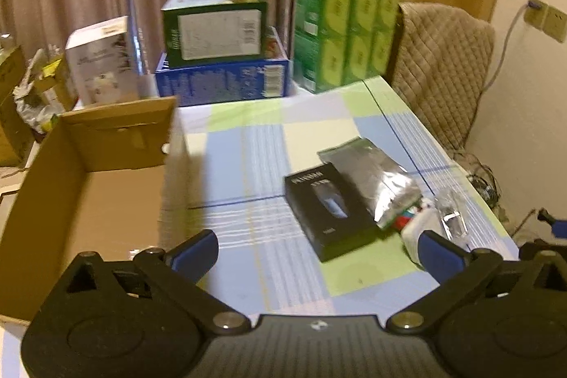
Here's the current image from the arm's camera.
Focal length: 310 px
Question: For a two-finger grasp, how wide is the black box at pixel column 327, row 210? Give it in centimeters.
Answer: 9.1 centimeters, roughly.

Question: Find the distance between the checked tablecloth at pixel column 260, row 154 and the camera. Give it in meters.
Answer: It's roughly 0.518 meters from the lens.

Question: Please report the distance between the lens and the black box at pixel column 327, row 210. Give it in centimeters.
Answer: The depth is 38.9 centimeters.

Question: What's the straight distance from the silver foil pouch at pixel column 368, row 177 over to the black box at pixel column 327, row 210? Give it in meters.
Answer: Around 0.084 meters, point to point.

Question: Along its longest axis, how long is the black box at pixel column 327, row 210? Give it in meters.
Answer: Around 0.132 meters long.

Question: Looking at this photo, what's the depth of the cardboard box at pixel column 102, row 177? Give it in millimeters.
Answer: It's about 428 millimeters away.

